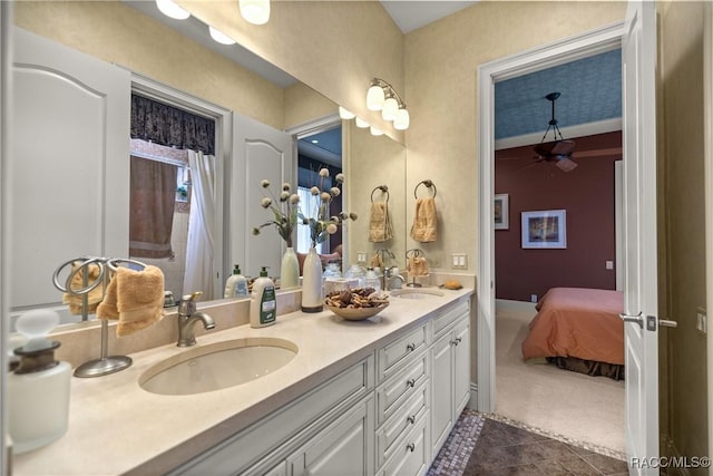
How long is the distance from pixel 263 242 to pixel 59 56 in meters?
0.90

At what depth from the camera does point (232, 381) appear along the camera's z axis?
1038 millimetres

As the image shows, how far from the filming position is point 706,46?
117 cm

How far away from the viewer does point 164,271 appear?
1.11 meters

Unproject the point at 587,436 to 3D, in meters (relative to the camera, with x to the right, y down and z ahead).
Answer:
(1.47, 1.26, 1.93)

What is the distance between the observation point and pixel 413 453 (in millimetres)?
1403

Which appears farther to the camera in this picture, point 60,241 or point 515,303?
point 515,303

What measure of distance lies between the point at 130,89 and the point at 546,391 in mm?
3257

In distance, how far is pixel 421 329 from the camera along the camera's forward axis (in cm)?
150

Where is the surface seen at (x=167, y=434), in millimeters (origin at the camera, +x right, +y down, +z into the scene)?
(-348, 362, 560)

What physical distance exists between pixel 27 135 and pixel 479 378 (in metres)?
2.64

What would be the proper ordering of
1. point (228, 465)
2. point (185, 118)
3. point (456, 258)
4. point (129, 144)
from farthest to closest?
1. point (456, 258)
2. point (185, 118)
3. point (129, 144)
4. point (228, 465)

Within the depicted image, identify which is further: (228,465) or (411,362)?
(411,362)

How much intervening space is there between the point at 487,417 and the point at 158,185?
2444 millimetres

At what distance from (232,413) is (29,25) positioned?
1135 mm

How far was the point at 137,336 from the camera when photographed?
95cm

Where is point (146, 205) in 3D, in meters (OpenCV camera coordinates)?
(-0.73, -0.11, 1.05)

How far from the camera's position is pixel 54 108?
848 millimetres

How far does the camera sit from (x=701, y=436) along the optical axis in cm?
135

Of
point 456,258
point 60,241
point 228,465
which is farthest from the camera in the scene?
point 456,258

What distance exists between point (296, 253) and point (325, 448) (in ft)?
3.08

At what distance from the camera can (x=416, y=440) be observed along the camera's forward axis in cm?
142

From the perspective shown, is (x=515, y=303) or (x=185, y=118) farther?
(x=515, y=303)
